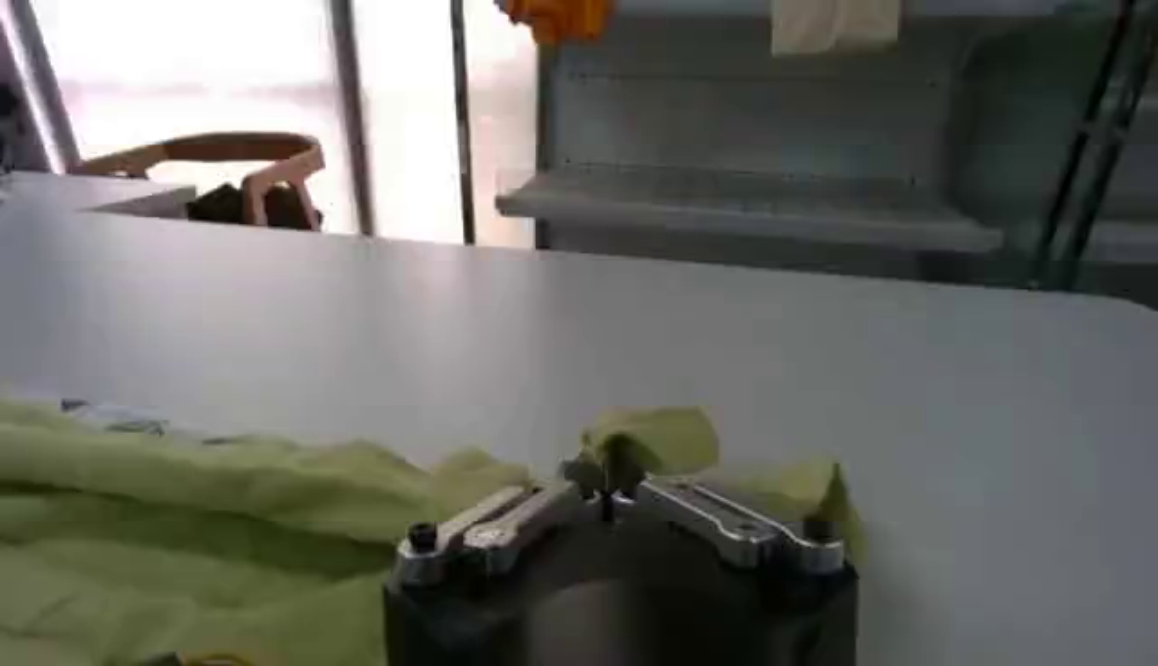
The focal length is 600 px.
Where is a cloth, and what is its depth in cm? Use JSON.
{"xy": [835, 33], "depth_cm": 94.4}
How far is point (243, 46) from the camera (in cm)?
188.4
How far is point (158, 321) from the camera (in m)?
0.455
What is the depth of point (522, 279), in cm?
54.8
